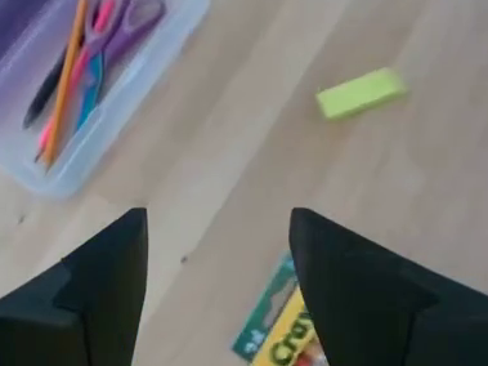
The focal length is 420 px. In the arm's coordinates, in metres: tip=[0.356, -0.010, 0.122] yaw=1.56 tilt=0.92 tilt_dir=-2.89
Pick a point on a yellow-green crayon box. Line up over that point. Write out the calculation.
Yellow-green crayon box: at (285, 335)
Spot straight below the gripper: (279, 304)
Error right in the image ≈ 0.001 m
Error up in the image ≈ -0.014 m
Image right, in the arm's axes = (cos(yaw), sin(yaw)) = (cos(1.56), sin(1.56)) = (0.011, 1.000)
Image up, in the arm's axes = (-sin(yaw), cos(yaw)) = (-1.000, 0.011)
Move = error right * image right + error up * image up = 0.001 * (0.011, 1.000) + (-0.014) * (-1.000, 0.011) = (0.014, 0.001) m
Target = tip + move = (0.356, -0.010) + (0.014, 0.001) = (0.370, -0.009) m
Length of the move = sqrt(0.014^2 + 0.001^2) = 0.014 m
Lined up to begin with (within 0.02 m)? 0.014 < 0.02, so yes
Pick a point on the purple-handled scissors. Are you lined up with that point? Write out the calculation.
Purple-handled scissors: at (112, 25)
Spot straight below the gripper: (279, 304)
Error right in the image ≈ -0.115 m
Error up in the image ≈ 0.236 m
Image right, in the arm's axes = (cos(yaw), sin(yaw)) = (cos(1.56), sin(1.56)) = (0.011, 1.000)
Image up, in the arm's axes = (-sin(yaw), cos(yaw)) = (-1.000, 0.011)
Move = error right * image right + error up * image up = -0.115 * (0.011, 1.000) + 0.236 * (-1.000, 0.011) = (-0.237, -0.112) m
Target = tip + move = (0.356, -0.010) + (-0.237, -0.112) = (0.119, -0.122) m
Length of the move = sqrt((-0.237)^2 + (-0.112)^2) = 0.262 m
Lined up (within 0.02 m)? 0.262 >= 0.02, so no
